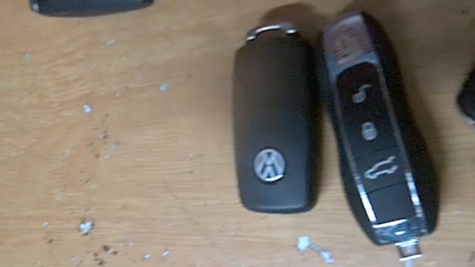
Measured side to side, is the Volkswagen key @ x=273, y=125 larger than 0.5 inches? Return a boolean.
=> True
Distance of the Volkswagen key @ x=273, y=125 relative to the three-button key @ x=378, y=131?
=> Approximately 1.5 inches.
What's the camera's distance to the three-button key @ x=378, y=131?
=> Approximately 6.0 inches.
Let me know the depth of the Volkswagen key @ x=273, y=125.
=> Approximately 6.7 inches.
